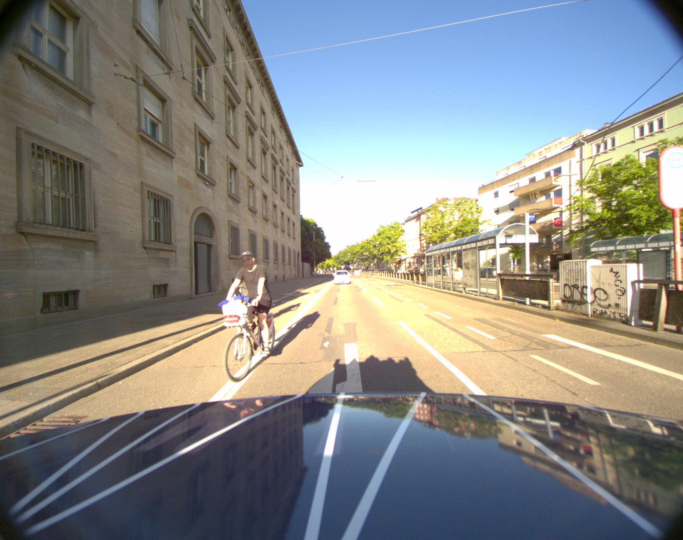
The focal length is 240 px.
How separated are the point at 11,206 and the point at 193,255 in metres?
6.47

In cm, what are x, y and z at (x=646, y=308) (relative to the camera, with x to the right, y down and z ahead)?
(633, 73, 499)

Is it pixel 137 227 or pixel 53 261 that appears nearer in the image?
pixel 53 261

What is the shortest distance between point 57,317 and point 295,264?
29784 millimetres

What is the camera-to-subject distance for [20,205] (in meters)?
5.53

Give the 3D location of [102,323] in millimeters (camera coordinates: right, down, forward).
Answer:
(-7097, 1490, 7069)

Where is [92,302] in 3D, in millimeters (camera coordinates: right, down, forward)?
(-7396, 882, 7095)

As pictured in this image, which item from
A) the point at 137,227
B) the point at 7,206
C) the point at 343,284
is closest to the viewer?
the point at 7,206

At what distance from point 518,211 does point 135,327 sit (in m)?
42.7

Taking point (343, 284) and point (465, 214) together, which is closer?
point (343, 284)

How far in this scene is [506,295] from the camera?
9158 millimetres

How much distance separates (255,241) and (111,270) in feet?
41.0

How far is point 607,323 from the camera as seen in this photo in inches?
223

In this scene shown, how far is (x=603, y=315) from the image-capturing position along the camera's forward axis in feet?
18.8

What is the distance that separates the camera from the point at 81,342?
5.43m

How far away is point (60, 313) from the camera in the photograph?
633 cm

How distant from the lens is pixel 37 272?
5822mm

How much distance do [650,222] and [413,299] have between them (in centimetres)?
2619

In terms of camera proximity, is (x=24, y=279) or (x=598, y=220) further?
(x=598, y=220)

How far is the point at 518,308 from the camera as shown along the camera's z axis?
813cm

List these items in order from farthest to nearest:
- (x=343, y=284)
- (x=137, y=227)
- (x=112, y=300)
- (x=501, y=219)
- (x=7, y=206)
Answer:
(x=501, y=219) → (x=343, y=284) → (x=137, y=227) → (x=112, y=300) → (x=7, y=206)

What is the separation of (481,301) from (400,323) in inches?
196

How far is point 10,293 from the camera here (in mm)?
5364
